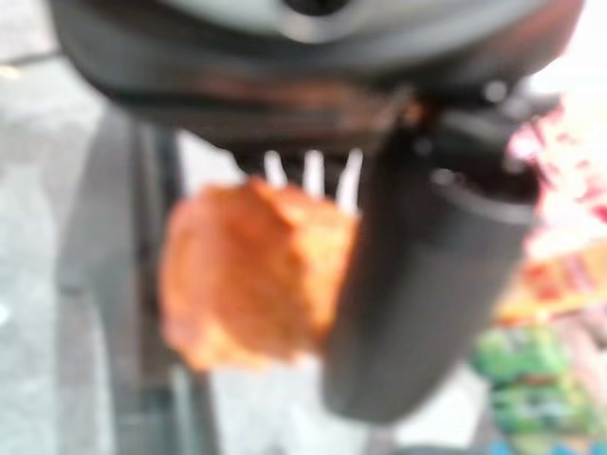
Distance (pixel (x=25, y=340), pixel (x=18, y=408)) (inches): 1
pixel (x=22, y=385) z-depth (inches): 4
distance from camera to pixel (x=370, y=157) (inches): 3
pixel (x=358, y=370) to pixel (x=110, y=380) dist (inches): 5
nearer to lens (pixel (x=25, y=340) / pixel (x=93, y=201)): pixel (x=25, y=340)
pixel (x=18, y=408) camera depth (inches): 4
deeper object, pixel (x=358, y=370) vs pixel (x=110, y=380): pixel (x=110, y=380)
